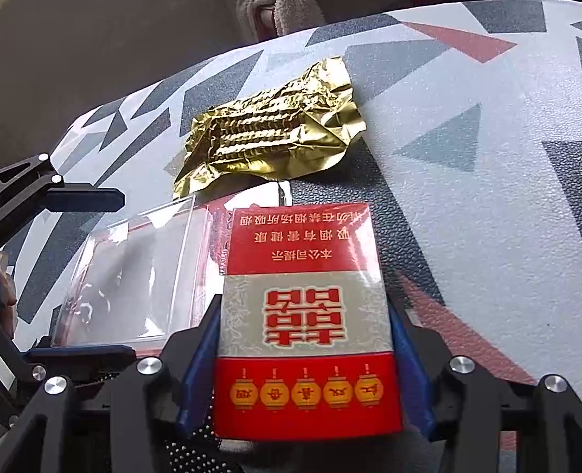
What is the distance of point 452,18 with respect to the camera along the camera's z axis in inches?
10.09

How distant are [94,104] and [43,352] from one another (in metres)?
1.241

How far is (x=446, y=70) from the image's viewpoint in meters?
0.206

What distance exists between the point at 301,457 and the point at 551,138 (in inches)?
7.79

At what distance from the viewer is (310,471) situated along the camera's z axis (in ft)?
0.332

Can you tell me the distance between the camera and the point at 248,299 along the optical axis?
0.365 ft

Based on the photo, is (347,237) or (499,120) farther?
(499,120)

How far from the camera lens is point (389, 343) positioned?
97mm

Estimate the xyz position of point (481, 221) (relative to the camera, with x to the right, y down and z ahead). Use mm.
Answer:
(85, -6, 131)

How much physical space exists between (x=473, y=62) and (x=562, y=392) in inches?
9.26

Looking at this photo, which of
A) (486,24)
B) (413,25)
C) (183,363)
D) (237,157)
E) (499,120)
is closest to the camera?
(183,363)

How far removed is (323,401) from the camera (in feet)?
0.293

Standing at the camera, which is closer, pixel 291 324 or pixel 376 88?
pixel 291 324

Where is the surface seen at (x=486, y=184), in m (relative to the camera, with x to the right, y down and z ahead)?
(0.095, -0.024, 0.141)

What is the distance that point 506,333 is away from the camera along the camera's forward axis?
0.101 metres

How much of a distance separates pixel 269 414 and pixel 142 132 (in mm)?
363

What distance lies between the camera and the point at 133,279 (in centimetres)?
17.2

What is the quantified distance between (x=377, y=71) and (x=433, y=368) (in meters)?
0.234

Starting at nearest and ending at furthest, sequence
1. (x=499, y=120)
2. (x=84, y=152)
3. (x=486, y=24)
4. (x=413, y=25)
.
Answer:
(x=499, y=120) < (x=486, y=24) < (x=413, y=25) < (x=84, y=152)

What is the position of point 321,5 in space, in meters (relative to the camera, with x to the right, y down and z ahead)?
(0.059, -0.481, 0.573)

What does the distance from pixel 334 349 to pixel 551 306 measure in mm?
86

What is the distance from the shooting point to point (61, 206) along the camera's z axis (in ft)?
0.587

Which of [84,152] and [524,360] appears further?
[84,152]
